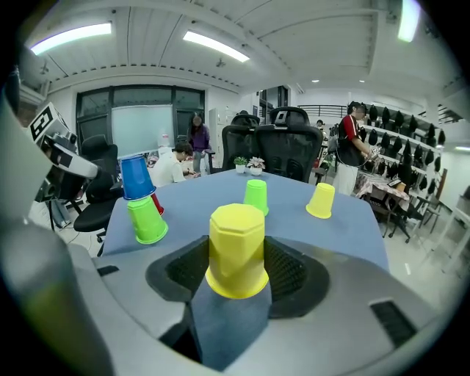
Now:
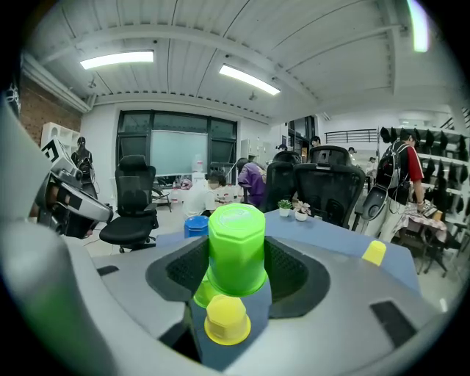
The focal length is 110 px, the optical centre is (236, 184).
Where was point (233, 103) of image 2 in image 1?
[200, 71]
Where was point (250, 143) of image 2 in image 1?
[218, 112]
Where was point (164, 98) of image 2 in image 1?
[123, 72]
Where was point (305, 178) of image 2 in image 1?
[264, 140]
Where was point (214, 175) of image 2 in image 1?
[179, 145]
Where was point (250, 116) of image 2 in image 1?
[218, 84]
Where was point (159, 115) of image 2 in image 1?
[119, 91]
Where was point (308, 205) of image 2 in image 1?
[262, 160]
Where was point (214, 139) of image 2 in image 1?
[179, 111]
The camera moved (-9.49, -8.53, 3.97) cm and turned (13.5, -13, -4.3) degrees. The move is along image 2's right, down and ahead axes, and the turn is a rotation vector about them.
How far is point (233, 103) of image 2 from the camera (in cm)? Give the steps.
Same point in image 1: (200, 71)
Lens distortion: too large to triangulate
Depth ≈ 288.1 cm
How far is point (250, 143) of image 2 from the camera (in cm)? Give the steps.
Same point in image 1: (218, 112)
Lens distortion: too large to triangulate
Depth ≈ 307.2 cm
